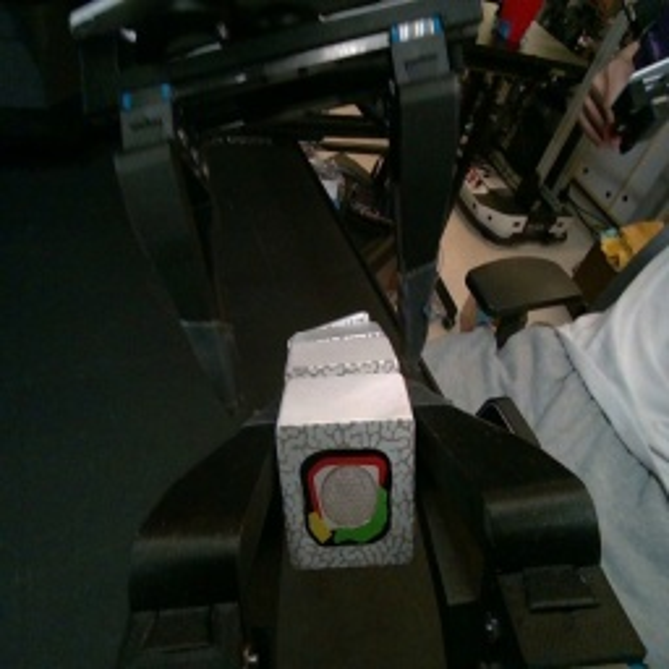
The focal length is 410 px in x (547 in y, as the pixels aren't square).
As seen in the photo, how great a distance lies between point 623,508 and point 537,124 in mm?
2248

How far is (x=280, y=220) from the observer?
0.463 m

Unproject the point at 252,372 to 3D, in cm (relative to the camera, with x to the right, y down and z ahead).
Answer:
(-7.0, 2.2, 34.2)

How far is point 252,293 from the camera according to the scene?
0.390 metres

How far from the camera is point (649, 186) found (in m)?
1.974

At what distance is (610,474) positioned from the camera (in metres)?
0.382

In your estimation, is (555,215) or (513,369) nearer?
(513,369)

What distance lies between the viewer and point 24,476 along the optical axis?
254mm

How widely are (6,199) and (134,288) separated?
13.7 cm

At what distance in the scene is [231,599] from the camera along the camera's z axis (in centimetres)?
7.0

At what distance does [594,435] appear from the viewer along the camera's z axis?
1.328 feet

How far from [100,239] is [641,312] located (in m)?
0.543

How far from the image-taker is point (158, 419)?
298 millimetres

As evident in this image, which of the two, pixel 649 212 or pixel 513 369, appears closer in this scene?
pixel 513 369

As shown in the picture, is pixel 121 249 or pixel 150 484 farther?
pixel 121 249

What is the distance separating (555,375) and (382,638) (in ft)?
1.028

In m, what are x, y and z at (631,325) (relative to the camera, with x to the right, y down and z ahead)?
(0.313, -0.010, 0.431)
